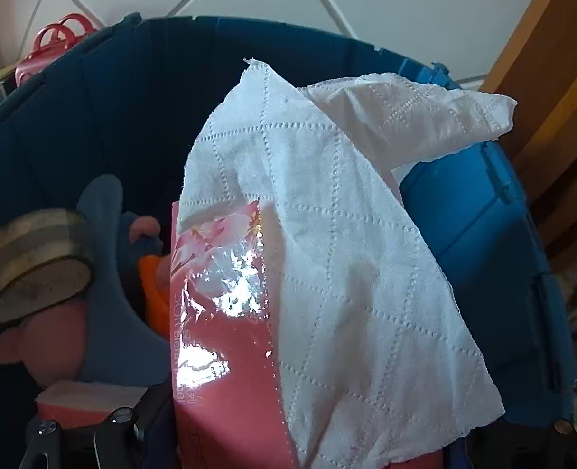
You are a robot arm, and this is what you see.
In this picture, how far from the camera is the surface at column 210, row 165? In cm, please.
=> 9.0
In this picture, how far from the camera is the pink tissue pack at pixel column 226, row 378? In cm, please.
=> 7.1
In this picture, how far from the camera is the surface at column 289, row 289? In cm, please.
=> 7.5
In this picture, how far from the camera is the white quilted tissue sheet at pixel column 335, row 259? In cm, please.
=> 7.2
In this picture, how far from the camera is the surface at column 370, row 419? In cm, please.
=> 6.0
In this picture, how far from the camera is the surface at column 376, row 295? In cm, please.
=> 6.7
